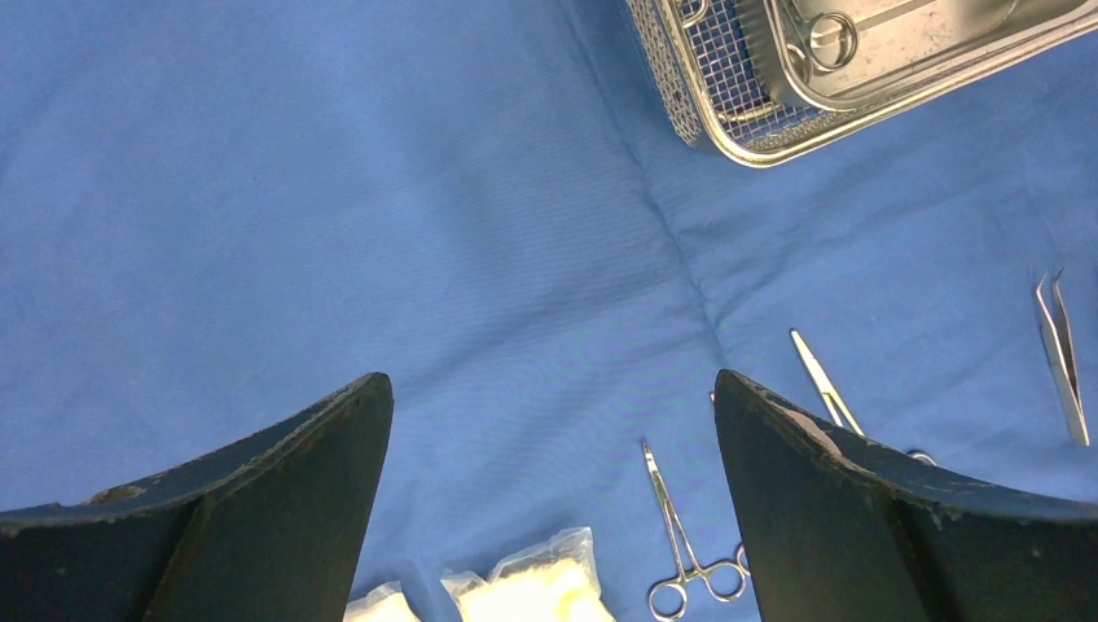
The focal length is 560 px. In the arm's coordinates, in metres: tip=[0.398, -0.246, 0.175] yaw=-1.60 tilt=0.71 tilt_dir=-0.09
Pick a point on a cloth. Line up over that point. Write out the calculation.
Cloth: at (337, 188)
Going straight down, the gripper lands at: (538, 297)
Error right in the picture ≈ -0.103 m
Error up in the picture ≈ 0.059 m
Picture right, in the arm's axes = (cos(yaw), sin(yaw)) = (cos(-1.60), sin(-1.60)) = (-0.029, -1.000)
Picture up, in the arm's axes = (-sin(yaw), cos(yaw)) = (1.000, -0.029)
Move = error right × picture right + error up × picture up = -0.103 × (-0.029, -1.000) + 0.059 × (1.000, -0.029) = (0.062, 0.101) m
New position = tip + move = (0.398, -0.246) + (0.062, 0.101) = (0.460, -0.145) m
Length of the move = √(0.062² + 0.101²) = 0.119 m
Lined up before moving (within 0.02 m)? 0.119 ≥ 0.02, so no
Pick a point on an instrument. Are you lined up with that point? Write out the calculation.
Instrument: at (699, 570)
Going straight down, the gripper lands at: (538, 297)
Error right in the picture ≈ 0.097 m
Error up in the picture ≈ -0.173 m
Picture right, in the arm's axes = (cos(yaw), sin(yaw)) = (cos(-1.60), sin(-1.60)) = (-0.029, -1.000)
Picture up, in the arm's axes = (-sin(yaw), cos(yaw)) = (1.000, -0.029)
Move = error right × picture right + error up × picture up = 0.097 × (-0.029, -1.000) + (-0.173) × (1.000, -0.029) = (-0.176, -0.092) m
New position = tip + move = (0.398, -0.246) + (-0.176, -0.092) = (0.222, -0.338) m
Length of the move = √((-0.176)² + (-0.092)²) = 0.199 m
Lined up (within 0.02 m)? 0.199 ≥ 0.02, so no
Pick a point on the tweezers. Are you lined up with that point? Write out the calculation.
Tweezers: at (1054, 318)
Going straight down, the gripper lands at: (538, 297)
Error right in the picture ≈ 0.302 m
Error up in the picture ≈ -0.017 m
Picture right, in the arm's axes = (cos(yaw), sin(yaw)) = (cos(-1.60), sin(-1.60)) = (-0.029, -1.000)
Picture up, in the arm's axes = (-sin(yaw), cos(yaw)) = (1.000, -0.029)
Move = error right × picture right + error up × picture up = 0.302 × (-0.029, -1.000) + (-0.017) × (1.000, -0.029) = (-0.026, -0.302) m
New position = tip + move = (0.398, -0.246) + (-0.026, -0.302) = (0.372, -0.548) m
Length of the move = √((-0.026)² + (-0.302)²) = 0.303 m
Lined up (within 0.02 m)? 0.303 ≥ 0.02, so no
